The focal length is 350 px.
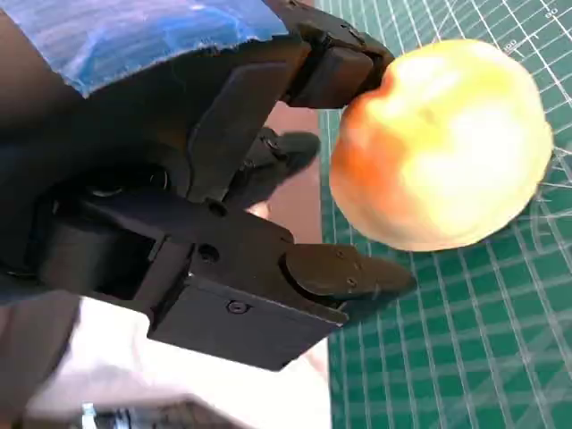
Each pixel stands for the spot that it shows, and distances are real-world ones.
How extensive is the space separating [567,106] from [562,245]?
0.160 ft

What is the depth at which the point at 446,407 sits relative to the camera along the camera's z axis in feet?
0.372

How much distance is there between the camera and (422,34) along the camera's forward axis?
0.625 ft

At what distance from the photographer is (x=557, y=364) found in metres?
0.095

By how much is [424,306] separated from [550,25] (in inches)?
4.61

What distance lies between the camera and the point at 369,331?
148 millimetres

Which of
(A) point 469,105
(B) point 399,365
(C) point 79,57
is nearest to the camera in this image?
(C) point 79,57

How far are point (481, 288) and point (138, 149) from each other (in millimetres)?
114

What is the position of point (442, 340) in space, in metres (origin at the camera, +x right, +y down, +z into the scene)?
(0.055, 0.043, 0.122)

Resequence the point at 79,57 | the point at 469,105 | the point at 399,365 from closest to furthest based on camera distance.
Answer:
the point at 79,57
the point at 469,105
the point at 399,365

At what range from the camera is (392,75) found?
10.5cm

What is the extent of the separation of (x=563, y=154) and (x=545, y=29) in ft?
0.186

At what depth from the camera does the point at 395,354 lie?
13.4 centimetres

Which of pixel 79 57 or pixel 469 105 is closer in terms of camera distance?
pixel 79 57

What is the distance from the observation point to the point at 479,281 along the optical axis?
0.119 meters

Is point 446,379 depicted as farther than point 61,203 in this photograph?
Yes

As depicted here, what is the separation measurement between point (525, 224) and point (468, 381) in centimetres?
5.4

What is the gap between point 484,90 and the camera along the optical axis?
0.093 metres

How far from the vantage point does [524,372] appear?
10.0 cm

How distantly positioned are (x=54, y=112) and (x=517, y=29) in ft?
0.564

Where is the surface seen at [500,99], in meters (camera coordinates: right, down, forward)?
(0.058, -0.031, 0.093)

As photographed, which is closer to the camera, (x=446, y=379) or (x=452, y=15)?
(x=446, y=379)

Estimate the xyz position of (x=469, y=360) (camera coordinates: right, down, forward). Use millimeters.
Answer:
(60, 47, 112)
